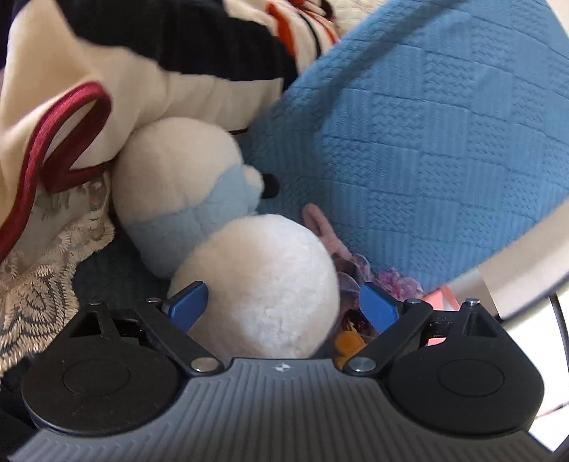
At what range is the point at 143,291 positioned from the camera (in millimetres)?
200

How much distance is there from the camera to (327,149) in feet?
1.020

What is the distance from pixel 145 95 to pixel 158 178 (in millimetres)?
60

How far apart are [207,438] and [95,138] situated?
0.159 metres

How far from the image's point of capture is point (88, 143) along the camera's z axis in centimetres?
11.5

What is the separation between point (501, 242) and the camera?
0.275 meters

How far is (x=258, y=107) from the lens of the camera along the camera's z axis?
0.989ft

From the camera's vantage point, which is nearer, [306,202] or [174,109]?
[174,109]

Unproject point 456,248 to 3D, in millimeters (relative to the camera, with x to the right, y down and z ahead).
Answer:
(233, 31, 307)

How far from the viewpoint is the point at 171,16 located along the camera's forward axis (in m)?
0.136

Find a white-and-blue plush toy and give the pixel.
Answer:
(263, 288)

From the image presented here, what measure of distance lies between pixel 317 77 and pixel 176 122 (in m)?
0.169

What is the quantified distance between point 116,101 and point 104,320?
12.5cm

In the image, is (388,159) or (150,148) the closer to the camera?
(150,148)

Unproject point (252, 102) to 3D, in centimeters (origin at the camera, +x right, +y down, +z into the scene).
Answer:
(-3.7, -14.3, 28.7)

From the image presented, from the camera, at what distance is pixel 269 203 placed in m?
0.355

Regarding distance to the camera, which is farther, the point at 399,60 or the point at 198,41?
the point at 399,60

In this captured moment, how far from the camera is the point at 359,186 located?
1.058 feet
